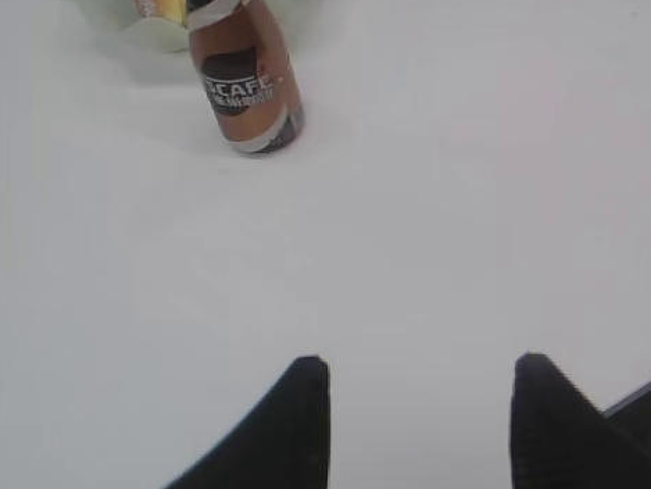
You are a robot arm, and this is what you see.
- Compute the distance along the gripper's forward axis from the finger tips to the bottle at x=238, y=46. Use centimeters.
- 30.8 cm ahead.
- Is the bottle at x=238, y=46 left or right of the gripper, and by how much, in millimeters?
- My estimate is 103 mm left.
